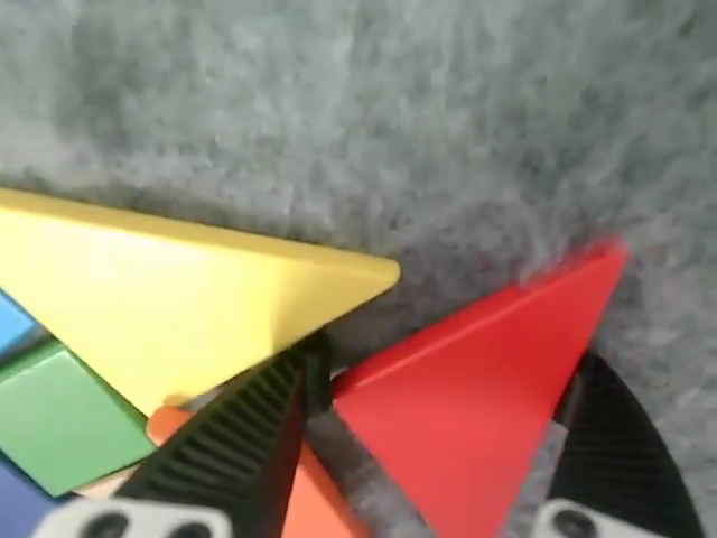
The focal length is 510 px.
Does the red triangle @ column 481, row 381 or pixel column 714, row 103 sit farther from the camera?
red triangle @ column 481, row 381
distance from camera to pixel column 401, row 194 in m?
0.096
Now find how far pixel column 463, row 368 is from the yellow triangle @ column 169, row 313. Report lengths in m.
0.062
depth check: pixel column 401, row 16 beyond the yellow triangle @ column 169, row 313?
nope
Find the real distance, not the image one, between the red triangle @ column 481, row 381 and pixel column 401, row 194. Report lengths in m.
0.043
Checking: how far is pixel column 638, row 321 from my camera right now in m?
0.106
